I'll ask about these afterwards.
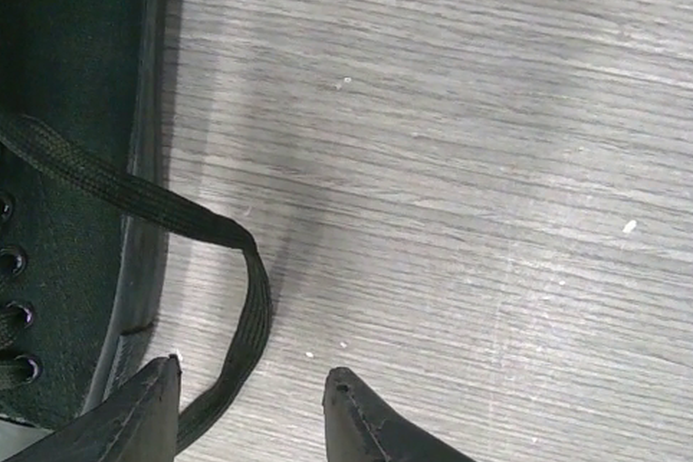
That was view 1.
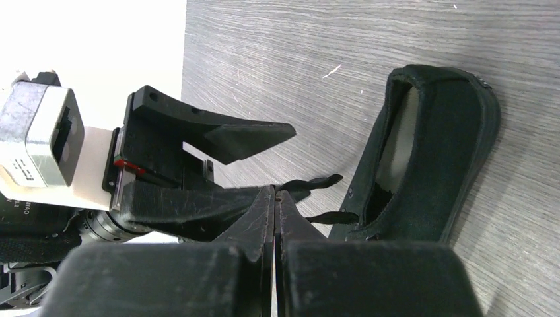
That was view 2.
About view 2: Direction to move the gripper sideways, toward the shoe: right.
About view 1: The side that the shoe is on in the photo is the left.
